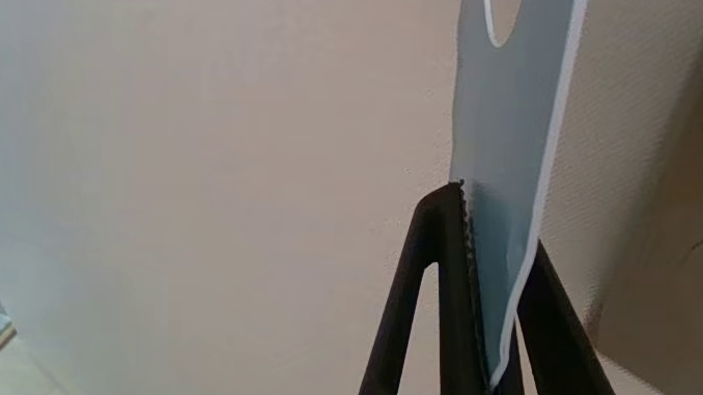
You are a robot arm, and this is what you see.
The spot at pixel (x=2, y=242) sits 83 centimetres from the camera.
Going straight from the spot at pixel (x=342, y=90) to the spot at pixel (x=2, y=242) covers 71 centimetres.
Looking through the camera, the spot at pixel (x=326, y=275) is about 33 centimetres away.
